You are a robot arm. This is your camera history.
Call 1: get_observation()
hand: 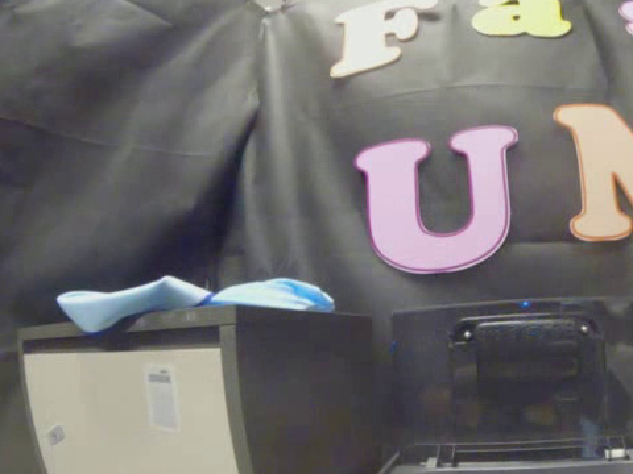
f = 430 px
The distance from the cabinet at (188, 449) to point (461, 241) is 0.65 meters.
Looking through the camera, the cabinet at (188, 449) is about 0.33 meters away.
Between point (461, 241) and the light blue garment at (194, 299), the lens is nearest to the light blue garment at (194, 299).
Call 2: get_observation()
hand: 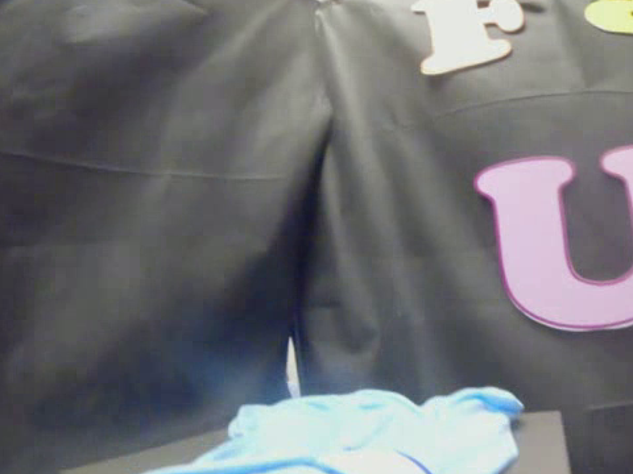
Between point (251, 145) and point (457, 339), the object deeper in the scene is point (251, 145).
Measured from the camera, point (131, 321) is 0.61 meters away.
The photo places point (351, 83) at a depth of 0.96 meters.
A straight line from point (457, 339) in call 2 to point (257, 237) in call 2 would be 0.41 meters long.
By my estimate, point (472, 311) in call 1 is 0.56 meters from the camera.
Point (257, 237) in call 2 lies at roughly 0.79 meters from the camera.
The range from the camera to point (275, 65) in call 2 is 0.95 meters.
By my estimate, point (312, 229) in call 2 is 0.88 meters from the camera.
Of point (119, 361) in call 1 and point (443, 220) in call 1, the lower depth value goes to point (119, 361) in call 1.
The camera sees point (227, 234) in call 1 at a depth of 1.07 meters.
